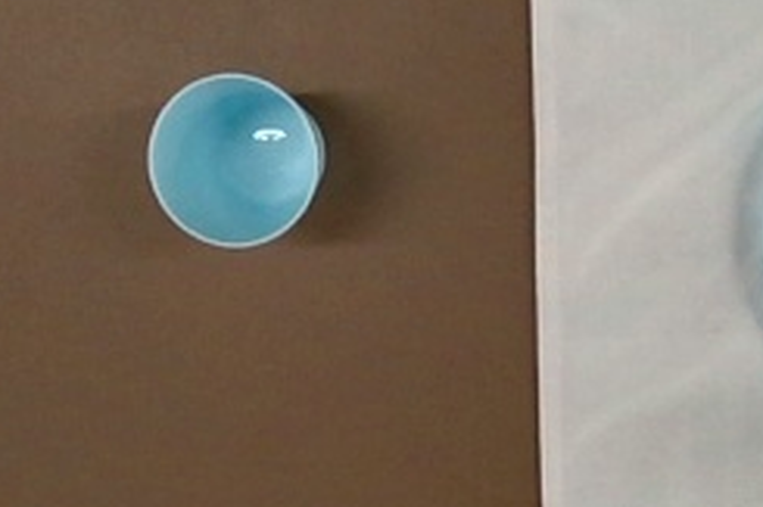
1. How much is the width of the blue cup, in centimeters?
In reality, the blue cup is 8.9 centimeters wide.
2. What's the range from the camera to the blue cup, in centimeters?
Measured from the camera, the blue cup is 60.5 centimeters away.
